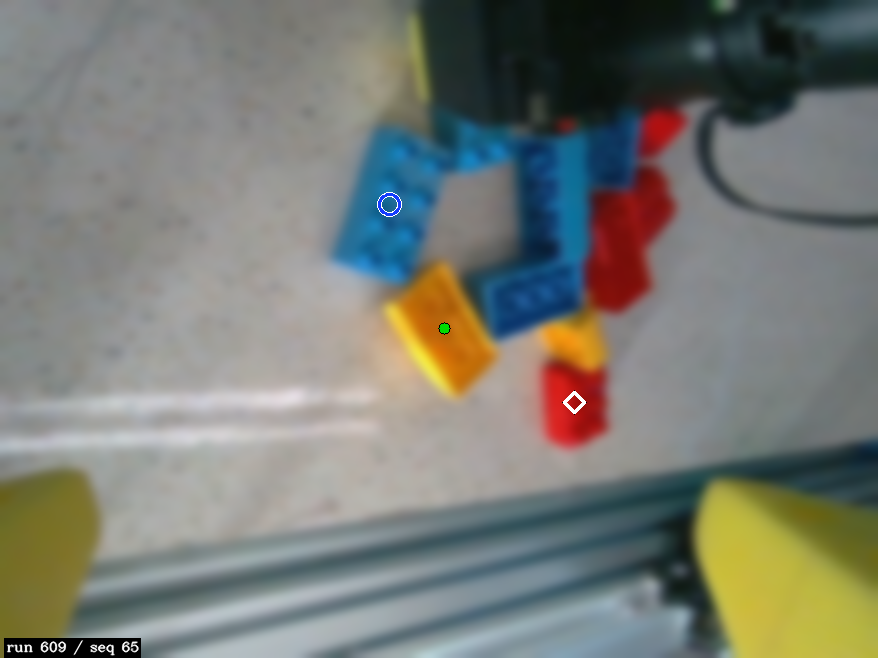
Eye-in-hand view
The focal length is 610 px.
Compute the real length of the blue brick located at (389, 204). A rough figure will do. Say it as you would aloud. six centimetres
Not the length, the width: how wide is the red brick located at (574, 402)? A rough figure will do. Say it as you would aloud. four centimetres
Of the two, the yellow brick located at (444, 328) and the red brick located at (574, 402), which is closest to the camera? the yellow brick
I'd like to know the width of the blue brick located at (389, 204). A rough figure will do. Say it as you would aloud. four centimetres
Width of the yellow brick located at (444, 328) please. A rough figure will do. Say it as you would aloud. four centimetres
